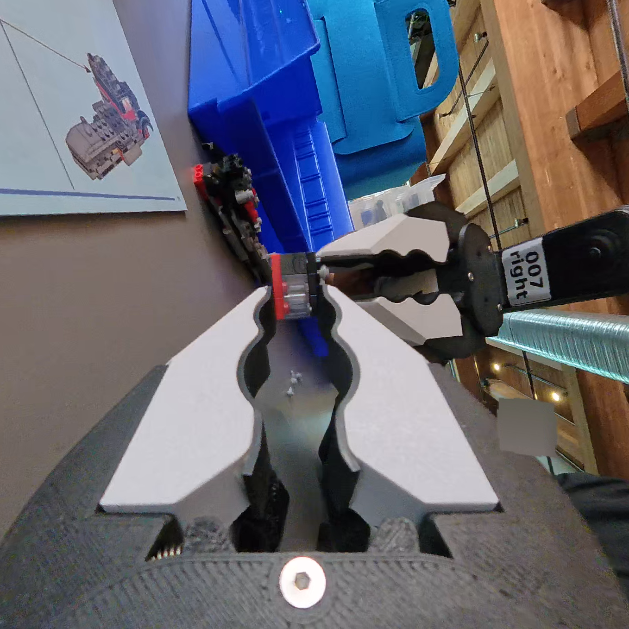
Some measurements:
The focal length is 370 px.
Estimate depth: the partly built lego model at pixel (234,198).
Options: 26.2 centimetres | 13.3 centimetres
26.2 centimetres
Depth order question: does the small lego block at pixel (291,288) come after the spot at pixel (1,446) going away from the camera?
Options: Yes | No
Yes
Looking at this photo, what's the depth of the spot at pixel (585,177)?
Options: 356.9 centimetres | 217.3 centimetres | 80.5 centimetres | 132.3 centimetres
356.9 centimetres
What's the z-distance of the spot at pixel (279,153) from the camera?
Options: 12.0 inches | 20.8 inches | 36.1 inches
20.8 inches
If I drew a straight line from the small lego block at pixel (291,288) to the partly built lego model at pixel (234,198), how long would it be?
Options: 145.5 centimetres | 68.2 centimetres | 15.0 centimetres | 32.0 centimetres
15.0 centimetres
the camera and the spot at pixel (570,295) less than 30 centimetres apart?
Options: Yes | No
Yes
